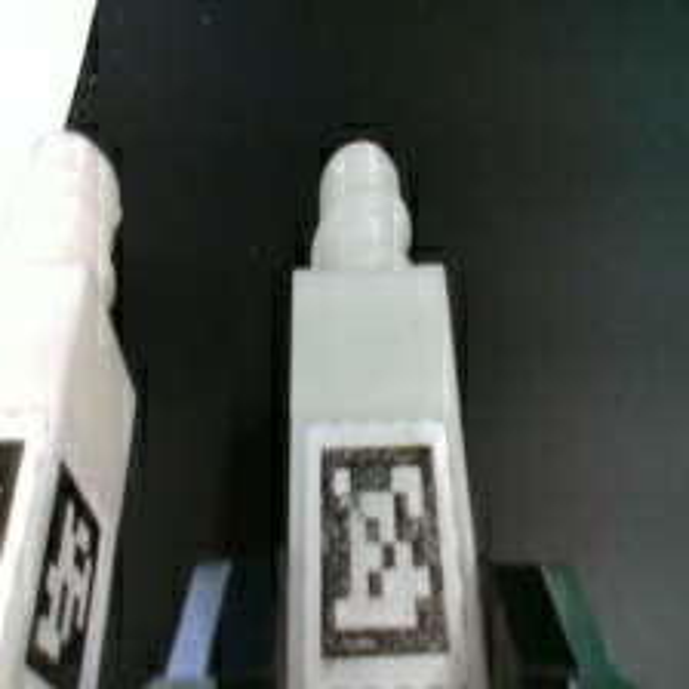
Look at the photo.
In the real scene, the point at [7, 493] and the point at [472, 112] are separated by 13 cm, point to point.
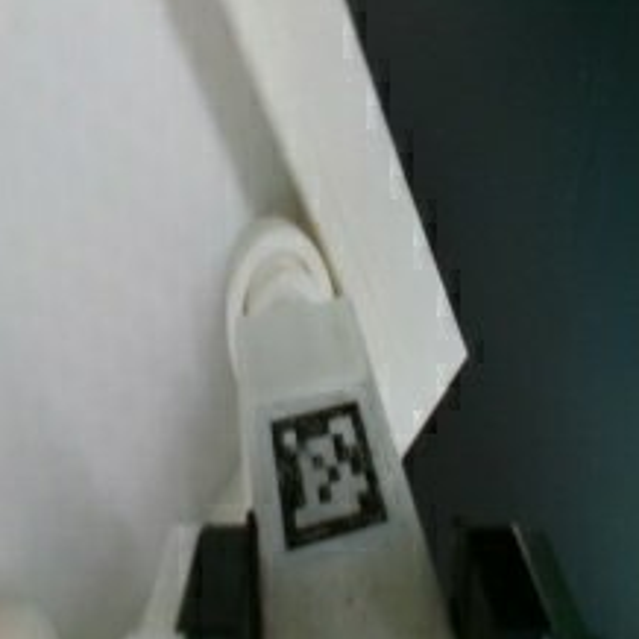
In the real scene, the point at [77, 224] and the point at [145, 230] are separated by 2 cm, point to point.
